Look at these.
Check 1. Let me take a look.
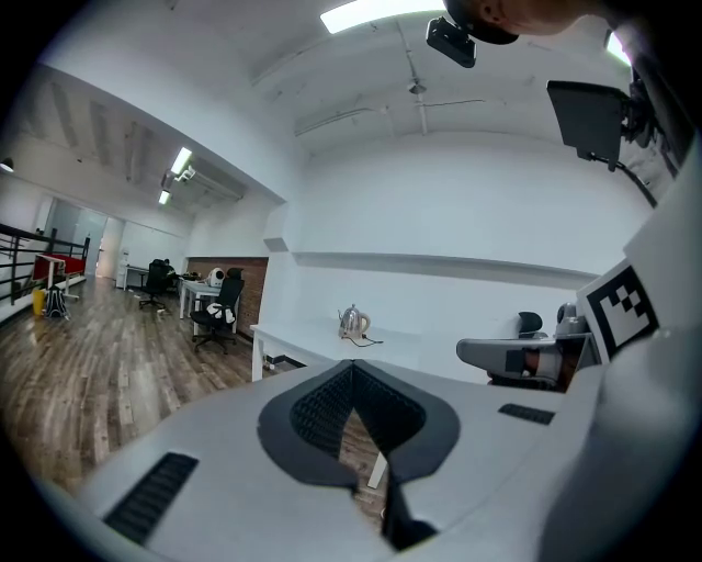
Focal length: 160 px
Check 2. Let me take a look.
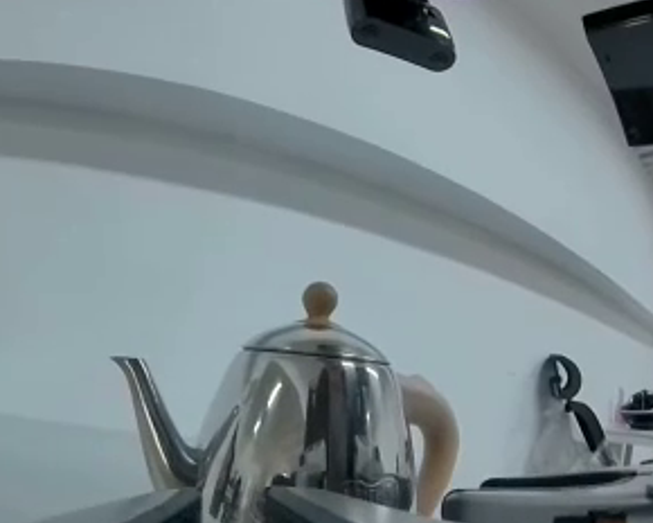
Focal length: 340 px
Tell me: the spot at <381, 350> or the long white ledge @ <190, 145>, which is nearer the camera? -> long white ledge @ <190, 145>
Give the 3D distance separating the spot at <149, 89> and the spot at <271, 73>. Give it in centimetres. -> 27
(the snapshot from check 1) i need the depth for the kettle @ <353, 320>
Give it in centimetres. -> 113
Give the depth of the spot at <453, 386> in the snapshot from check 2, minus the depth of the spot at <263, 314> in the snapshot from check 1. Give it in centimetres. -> -96
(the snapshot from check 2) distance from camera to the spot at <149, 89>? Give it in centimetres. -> 65
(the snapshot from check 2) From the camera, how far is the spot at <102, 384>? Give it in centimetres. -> 57
